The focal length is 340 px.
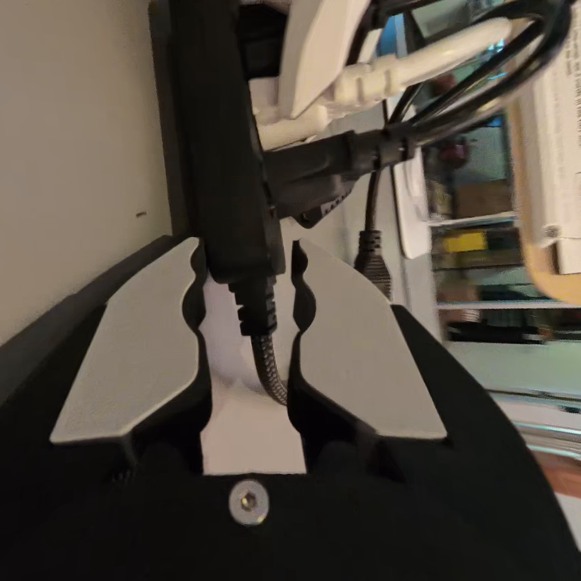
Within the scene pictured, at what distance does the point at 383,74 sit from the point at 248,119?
51 mm

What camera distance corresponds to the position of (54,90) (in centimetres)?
9.4

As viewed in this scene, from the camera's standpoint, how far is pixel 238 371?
16.8 cm

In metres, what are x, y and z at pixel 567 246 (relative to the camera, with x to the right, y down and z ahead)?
(0.264, -0.046, 0.364)

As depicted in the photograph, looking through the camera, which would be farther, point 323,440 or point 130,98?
point 130,98

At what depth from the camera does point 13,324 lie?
0.286 ft

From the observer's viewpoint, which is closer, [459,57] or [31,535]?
[31,535]

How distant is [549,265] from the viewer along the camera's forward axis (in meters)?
0.374

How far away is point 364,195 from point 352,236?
0.056 meters

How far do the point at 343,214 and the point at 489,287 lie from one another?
546.1 cm

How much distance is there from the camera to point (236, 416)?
16.6 centimetres

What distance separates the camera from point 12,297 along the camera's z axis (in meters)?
0.087

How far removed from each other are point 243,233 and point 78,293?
0.057 m

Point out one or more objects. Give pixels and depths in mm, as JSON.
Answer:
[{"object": "instruction sheet", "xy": [576, 118], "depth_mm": 346}, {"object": "black power strip", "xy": [212, 118], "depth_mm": 115}]

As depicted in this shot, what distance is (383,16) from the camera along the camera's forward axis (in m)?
0.125

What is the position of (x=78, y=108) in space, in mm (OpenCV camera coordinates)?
(-70, -60, 101)

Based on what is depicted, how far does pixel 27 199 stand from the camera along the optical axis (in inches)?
3.51

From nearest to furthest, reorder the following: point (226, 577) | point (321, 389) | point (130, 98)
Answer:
1. point (226, 577)
2. point (321, 389)
3. point (130, 98)
